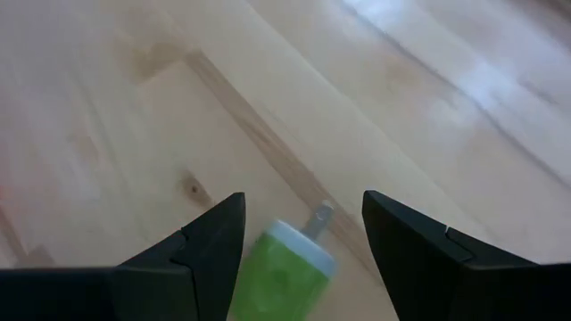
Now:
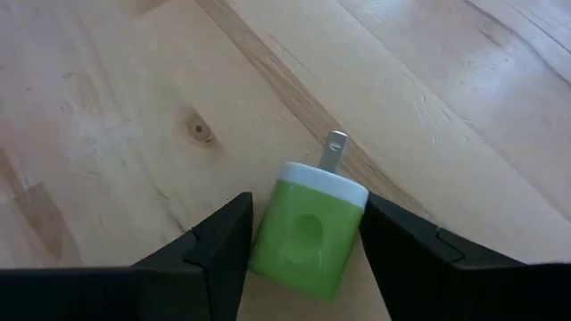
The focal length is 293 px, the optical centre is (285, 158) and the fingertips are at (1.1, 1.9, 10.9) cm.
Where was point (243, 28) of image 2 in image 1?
[237, 98]
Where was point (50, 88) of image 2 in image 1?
[53, 150]
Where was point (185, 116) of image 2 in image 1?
[182, 178]
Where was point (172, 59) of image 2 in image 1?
[171, 124]
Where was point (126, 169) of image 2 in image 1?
[125, 227]
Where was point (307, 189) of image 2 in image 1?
[286, 249]
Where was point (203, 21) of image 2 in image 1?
[201, 91]
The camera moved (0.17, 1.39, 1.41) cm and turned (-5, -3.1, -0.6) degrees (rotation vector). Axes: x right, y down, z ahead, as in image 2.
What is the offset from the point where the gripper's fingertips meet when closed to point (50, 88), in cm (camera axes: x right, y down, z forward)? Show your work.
In image 1: (53, 150)
Lens distortion: small
Corrected for the turn = (53, 150) rotated by (5, 3.1, 0.6) degrees = (77, 123)
Parallax in y = 123 - 88 = 35 px
Pixels from centre = 123 - 158 = -35 px
Depth = (focal length * move down - pixels from centre * move ahead) / parallax = (293 * 1.39 - (-35) * 1.41) / 35 = (407.27 - (-49.35)) / 35 = 456.62 / 35 = 13.0 cm
Right of the camera: about -10.6 cm
Down from the camera: about -3.1 cm
Offset = (right, down, depth) - fingertips = (-10.6, -3.1, 13.0) - (1.1, 1.9, 10.9) = (-11.7, -5.0, 2.1) cm
If I closed now, would that point be between the fingertips? no
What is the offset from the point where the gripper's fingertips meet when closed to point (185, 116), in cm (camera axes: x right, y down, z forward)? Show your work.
In image 1: (182, 178)
Lens distortion: small
Corrected for the turn = (182, 178) rotated by (5, 3.1, 0.6) degrees = (200, 151)
Parallax in y = 151 - 116 = 35 px
Pixels from centre = 151 - 158 = -7 px
Depth = (focal length * move down - pixels from centre * move ahead) / parallax = (293 * 1.39 - (-7) * 1.41) / 35 = (407.27 - (-9.87)) / 35 = 417.14 / 35 = 11.9 cm
Right of the camera = (x - centre x) * depth / focal length = (185 - 285) * 11.9 / 293 = -4.1 cm
Down from the camera = (y - centre y) * depth / focal length = (116 - 158) * 11.9 / 293 = -1.7 cm
Offset = (right, down, depth) - fingertips = (-4.1, -1.7, 11.9) - (1.1, 1.9, 10.9) = (-5.2, -3.6, 1.0) cm
If I closed now, would that point be between the fingertips? no
